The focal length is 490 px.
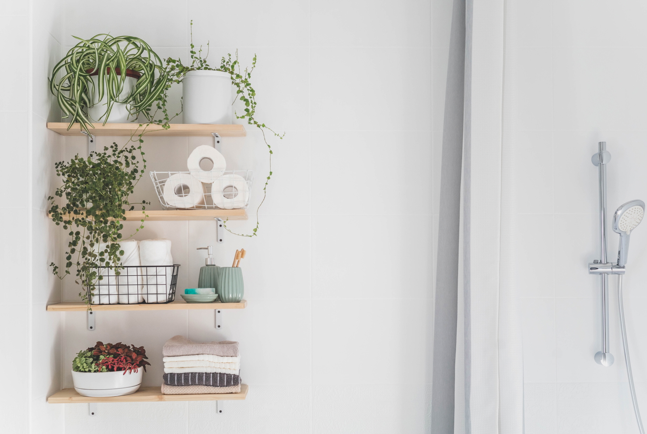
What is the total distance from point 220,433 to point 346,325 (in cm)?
49

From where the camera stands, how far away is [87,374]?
1.33 meters

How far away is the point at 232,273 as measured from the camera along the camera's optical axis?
4.52 ft

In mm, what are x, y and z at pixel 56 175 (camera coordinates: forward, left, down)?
(1429, 776, -120)

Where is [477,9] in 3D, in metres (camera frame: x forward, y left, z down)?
(1.13, -0.36, -0.48)

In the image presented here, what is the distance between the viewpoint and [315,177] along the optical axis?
4.93 ft

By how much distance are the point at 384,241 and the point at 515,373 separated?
0.56 m

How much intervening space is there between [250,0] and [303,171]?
553 millimetres

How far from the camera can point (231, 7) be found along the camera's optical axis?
151cm

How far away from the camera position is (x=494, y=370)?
3.56 feet

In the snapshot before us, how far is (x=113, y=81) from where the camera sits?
52.7 inches

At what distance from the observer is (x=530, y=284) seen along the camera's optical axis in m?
1.50

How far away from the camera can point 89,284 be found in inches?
52.1

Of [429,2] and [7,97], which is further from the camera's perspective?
[429,2]

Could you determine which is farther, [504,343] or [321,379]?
[321,379]

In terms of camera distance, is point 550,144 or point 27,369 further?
point 550,144

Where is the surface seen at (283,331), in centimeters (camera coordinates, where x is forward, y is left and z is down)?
(148, 12, 35)

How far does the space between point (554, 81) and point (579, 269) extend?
58 cm

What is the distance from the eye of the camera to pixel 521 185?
151 centimetres

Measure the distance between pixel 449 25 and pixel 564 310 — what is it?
3.09 feet

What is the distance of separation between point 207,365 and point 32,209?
618 millimetres
